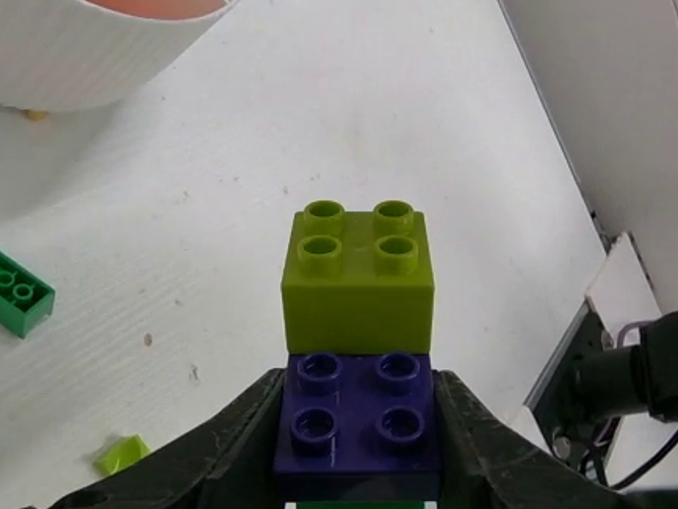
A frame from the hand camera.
[request] Raising the minimum range of a depth filter until one of the flat green brick located at (2, 285) or the lime brick located at (359, 267) is dropped, which goes first?
[A] the flat green brick [B] the lime brick
[reply] [B] the lime brick
[request] If a cloth were dragged sideways across the view toward the right, which would be the final one it met, the lime brick located at (359, 267) or the flat green brick located at (2, 285)?
[A] the flat green brick [B] the lime brick
[reply] [B] the lime brick
[request] If two balls were rolled at equal speed straight from the camera, one to the lime brick located at (359, 267) and one to the flat green brick located at (2, 285), which object would be hit later, the flat green brick located at (2, 285) or the lime brick located at (359, 267)?
[A] the flat green brick [B] the lime brick
[reply] [A] the flat green brick
[request] Looking at this photo, which side of the flat green brick located at (2, 285) holds the lime brick located at (359, 267), left or right?
[A] right [B] left
[reply] [A] right
[request] Ranked by vertical place in the image, with rank 1 nearest the top edge, which of the purple brick located at (356, 422) or the lime brick located at (359, 267) has the lower-numbered rank?
[A] the lime brick [B] the purple brick
[reply] [A] the lime brick
